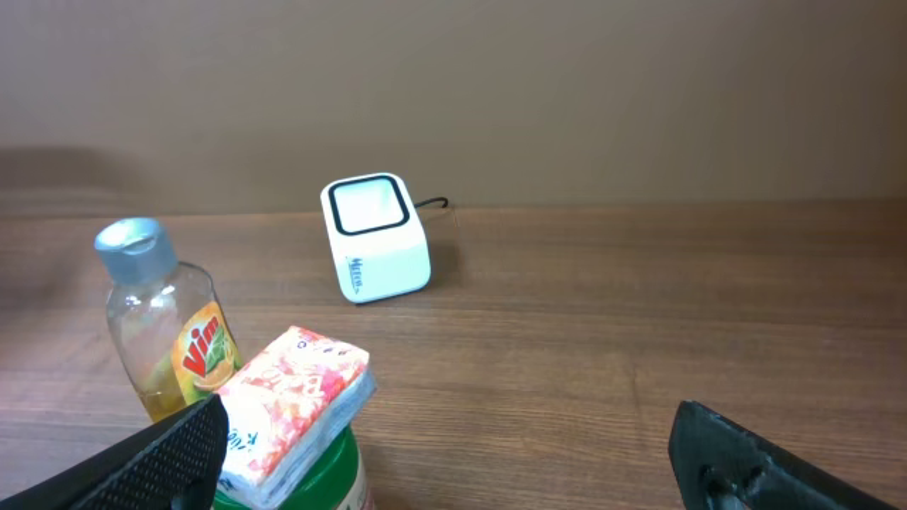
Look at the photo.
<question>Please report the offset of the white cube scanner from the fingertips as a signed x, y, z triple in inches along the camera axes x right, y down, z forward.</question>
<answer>-2.7, -2.1, 13.3</answer>
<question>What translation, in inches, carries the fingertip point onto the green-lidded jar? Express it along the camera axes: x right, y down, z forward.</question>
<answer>-1.9, 2.5, 3.8</answer>
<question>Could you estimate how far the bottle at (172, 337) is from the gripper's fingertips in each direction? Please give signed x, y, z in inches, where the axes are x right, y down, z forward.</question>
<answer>-5.7, 0.4, 5.7</answer>
